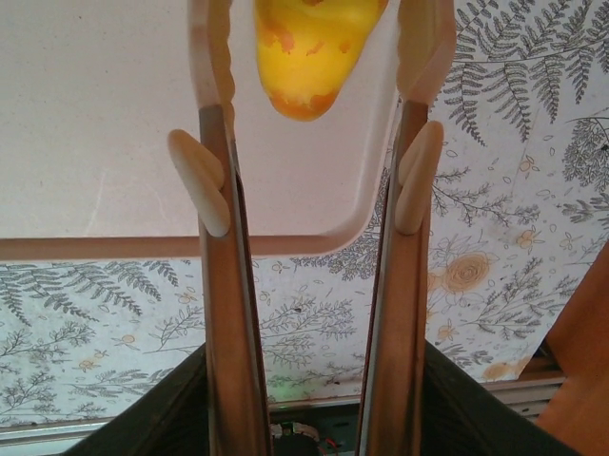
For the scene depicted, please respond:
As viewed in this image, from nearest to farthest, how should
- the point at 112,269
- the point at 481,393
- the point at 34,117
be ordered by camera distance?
the point at 481,393
the point at 34,117
the point at 112,269

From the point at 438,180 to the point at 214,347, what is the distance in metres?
0.21

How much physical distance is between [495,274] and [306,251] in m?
0.17

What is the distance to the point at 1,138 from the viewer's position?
18.2 centimetres

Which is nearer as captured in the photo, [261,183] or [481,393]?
[481,393]

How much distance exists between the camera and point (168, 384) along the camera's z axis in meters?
0.07

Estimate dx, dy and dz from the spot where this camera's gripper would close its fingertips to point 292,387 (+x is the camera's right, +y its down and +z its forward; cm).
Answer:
(-1.4, 11.0, 24.1)

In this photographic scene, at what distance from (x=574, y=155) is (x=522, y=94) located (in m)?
0.07

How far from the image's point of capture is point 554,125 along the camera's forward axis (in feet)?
0.78

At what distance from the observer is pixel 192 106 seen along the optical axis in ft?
0.62

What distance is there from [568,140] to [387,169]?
0.416 feet

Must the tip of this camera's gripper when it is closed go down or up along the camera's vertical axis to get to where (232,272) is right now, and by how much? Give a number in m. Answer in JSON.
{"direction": "up", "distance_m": 0.025}

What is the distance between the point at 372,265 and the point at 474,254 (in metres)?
0.08

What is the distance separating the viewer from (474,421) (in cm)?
6.2

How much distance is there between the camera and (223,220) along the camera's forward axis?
6.9cm

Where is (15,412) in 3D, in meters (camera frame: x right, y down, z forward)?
(-0.230, 0.144, 0.292)

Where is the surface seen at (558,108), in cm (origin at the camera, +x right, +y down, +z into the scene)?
(15.8, -7.7, 23.0)

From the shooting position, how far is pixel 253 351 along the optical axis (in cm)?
7.3

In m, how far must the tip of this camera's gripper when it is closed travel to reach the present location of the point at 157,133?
0.15

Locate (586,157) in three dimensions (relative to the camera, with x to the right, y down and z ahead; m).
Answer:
(0.195, -0.052, 0.254)

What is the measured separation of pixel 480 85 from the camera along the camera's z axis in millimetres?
213

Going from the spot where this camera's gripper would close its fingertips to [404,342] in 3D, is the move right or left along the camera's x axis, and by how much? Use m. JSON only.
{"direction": "right", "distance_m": 0.019}

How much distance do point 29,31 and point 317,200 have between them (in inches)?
6.39

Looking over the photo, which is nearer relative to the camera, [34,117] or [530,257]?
[34,117]

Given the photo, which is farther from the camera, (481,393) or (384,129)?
(384,129)

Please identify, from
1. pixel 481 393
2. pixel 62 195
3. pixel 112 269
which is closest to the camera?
pixel 481 393

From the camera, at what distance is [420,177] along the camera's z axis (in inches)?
3.18
